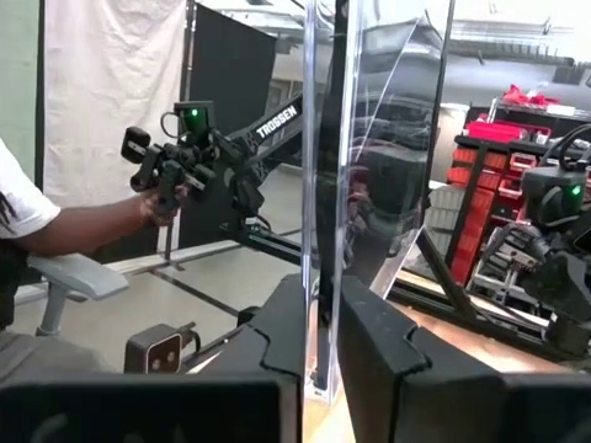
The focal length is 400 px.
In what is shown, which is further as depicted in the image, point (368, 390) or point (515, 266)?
point (515, 266)

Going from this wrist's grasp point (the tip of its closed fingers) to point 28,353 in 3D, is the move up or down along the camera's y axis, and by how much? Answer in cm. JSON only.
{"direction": "down", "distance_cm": 23.7}

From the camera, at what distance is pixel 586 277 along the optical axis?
43.0 cm

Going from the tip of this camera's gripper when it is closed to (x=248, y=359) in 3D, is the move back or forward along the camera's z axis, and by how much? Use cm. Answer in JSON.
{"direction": "back", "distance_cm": 4.8}

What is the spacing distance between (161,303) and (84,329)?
44.6cm

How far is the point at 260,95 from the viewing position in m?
2.566

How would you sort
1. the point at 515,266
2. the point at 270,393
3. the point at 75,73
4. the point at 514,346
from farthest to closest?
1. the point at 75,73
2. the point at 514,346
3. the point at 515,266
4. the point at 270,393

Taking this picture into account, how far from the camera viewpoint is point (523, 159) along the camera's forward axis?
188.5 centimetres

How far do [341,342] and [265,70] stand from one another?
2.617m

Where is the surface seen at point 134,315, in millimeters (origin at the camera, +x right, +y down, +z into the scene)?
(-806, 471, 1958)

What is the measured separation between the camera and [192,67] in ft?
6.939

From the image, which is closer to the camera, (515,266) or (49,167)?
(515,266)

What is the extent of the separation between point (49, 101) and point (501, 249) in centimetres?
195.7

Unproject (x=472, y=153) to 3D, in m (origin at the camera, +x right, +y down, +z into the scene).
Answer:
(0.930, -0.361, 2.136)

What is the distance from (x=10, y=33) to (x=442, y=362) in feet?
6.799

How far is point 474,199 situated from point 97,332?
198.4cm

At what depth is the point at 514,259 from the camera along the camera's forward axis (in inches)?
17.41

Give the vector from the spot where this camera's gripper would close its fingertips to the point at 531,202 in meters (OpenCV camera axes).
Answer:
(0.275, -0.042, 0.376)

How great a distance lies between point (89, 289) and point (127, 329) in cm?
108.8

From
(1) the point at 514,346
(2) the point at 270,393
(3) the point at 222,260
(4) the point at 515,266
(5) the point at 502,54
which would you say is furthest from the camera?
(5) the point at 502,54

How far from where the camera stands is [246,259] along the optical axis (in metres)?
3.055

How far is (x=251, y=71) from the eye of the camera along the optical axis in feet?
7.962

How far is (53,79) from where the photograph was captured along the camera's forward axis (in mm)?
1737

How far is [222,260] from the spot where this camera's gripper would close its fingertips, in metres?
2.891

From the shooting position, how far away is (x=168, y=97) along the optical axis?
2.173 meters

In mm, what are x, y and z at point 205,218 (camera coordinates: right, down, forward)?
(-679, -24, 2957)

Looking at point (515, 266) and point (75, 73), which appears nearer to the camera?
point (515, 266)
